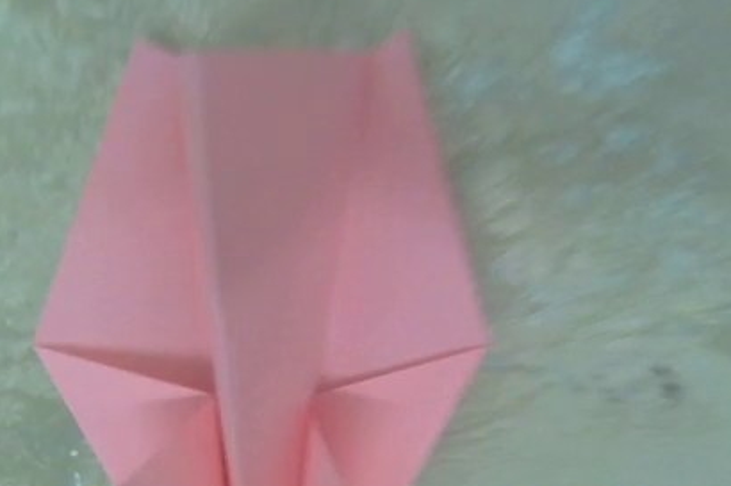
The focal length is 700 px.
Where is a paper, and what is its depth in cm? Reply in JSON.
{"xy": [261, 342], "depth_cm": 19.4}
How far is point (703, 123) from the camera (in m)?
0.207
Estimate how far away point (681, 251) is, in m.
0.205
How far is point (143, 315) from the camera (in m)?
0.213
